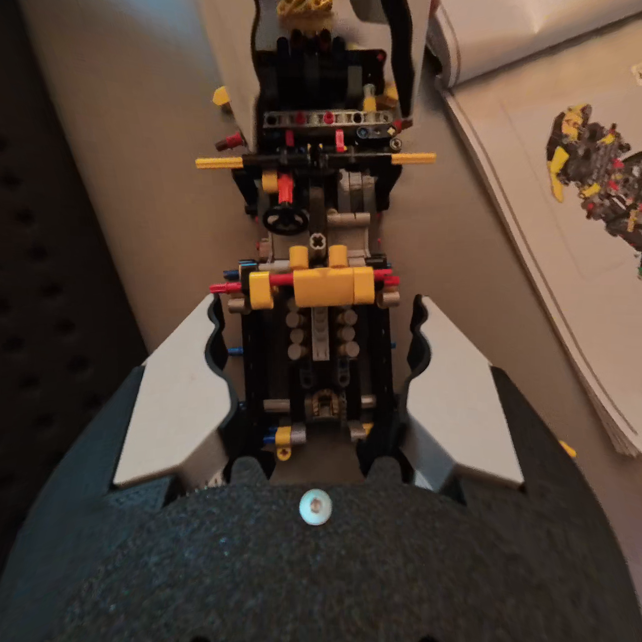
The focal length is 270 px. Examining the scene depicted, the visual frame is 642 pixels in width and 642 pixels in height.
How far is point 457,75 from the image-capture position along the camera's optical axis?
0.170 meters

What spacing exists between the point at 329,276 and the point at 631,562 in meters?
0.265

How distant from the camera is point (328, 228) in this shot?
0.146m

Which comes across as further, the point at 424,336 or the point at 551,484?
the point at 424,336

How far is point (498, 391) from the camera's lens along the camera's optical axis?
78 mm

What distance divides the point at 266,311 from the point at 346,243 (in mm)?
59

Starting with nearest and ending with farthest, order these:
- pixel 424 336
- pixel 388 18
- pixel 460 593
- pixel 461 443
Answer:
pixel 460 593 → pixel 461 443 → pixel 424 336 → pixel 388 18

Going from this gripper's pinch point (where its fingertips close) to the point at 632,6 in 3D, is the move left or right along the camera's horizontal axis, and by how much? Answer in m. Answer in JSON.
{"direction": "right", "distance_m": 0.200}

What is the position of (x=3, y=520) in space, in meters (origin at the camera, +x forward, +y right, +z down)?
(0.134, -0.158, 0.099)

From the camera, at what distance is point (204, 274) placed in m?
0.171

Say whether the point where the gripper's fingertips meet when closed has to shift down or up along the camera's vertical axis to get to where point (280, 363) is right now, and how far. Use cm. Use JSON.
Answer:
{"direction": "down", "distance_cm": 4.0}

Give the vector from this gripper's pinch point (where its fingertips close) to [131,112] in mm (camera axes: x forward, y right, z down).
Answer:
(22, -122, -120)

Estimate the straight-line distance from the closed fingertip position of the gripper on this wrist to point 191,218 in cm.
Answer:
9.9

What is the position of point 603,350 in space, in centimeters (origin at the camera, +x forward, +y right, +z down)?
(17.4, 18.3, 1.9)

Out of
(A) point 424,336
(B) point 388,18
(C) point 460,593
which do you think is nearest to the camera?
(C) point 460,593

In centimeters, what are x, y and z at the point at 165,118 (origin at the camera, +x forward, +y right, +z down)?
(17.5, -10.1, -13.1)

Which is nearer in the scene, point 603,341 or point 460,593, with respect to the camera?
point 460,593

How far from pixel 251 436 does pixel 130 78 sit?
0.238 metres

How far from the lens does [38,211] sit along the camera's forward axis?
14.9 centimetres

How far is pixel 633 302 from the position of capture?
0.177 m

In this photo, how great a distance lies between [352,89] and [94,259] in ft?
0.582

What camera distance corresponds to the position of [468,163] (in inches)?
7.11

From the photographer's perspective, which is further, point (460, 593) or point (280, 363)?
point (280, 363)

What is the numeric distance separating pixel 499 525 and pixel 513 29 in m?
0.261

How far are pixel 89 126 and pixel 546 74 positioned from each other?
0.990 ft

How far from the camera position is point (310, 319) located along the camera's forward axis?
5.41 inches

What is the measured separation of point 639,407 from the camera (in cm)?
17.0
